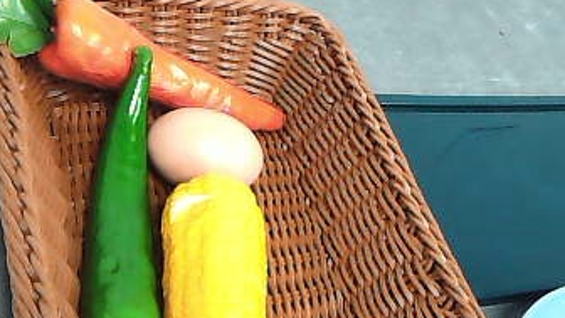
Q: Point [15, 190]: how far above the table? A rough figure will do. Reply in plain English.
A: Relative to the table, the height of point [15, 190] is 7 centimetres.
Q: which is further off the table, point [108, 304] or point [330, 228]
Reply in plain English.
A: The one that's higher is point [108, 304].
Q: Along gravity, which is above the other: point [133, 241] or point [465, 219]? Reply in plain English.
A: The one that's higher is point [133, 241].
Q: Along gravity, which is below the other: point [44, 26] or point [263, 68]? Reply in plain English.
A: Of point [44, 26] and point [263, 68], point [263, 68] is lower.
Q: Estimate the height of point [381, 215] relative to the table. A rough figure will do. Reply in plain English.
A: Relative to the table, the height of point [381, 215] is 5 centimetres.
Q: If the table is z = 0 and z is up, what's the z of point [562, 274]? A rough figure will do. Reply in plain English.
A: Relative to the table, the height of point [562, 274] is 0 centimetres.
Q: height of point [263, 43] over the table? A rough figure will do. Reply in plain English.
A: Point [263, 43] is 4 centimetres above the table.
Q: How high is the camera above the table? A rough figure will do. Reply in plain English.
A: The lens's height over the table is 33 centimetres.
